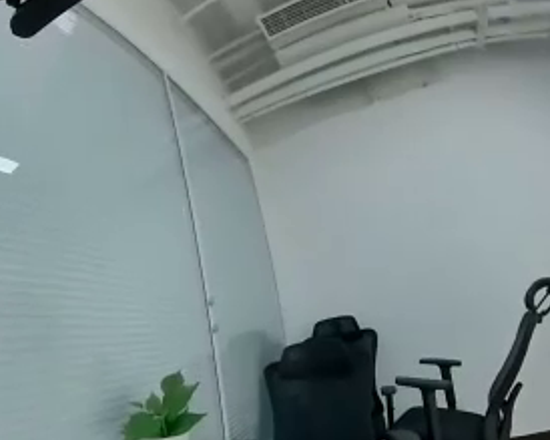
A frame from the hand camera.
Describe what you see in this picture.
A tilted view of an office room with black chairs, a green leafy plant, a frosted glass partition, a pale wall and exposed ducts or pipes along the ceiling.
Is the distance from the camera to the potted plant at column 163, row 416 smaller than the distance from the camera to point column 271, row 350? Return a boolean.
True
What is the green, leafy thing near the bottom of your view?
A plant.
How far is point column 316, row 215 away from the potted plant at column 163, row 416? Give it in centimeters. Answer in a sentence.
The potted plant at column 163, row 416 lies at a distance from point column 316, row 215 of about 213 centimeters.
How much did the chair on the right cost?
I can't tell from the photo.
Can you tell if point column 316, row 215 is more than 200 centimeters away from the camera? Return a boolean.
True
